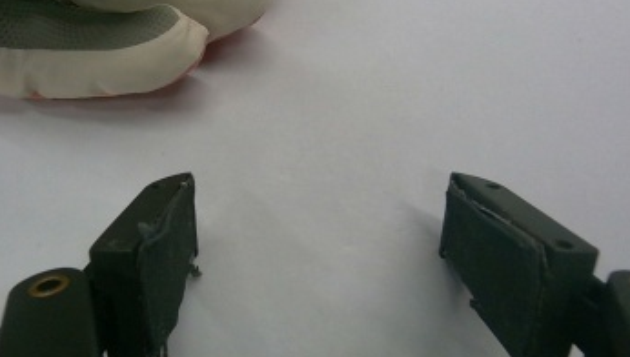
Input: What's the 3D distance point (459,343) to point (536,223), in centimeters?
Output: 3.3 centimeters
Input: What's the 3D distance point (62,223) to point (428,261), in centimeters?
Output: 9.0 centimeters
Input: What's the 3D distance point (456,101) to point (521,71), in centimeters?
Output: 3.0 centimeters
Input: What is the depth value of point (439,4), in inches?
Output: 6.4 inches
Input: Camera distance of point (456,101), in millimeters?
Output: 138 millimeters
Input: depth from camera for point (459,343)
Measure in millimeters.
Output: 87 millimeters
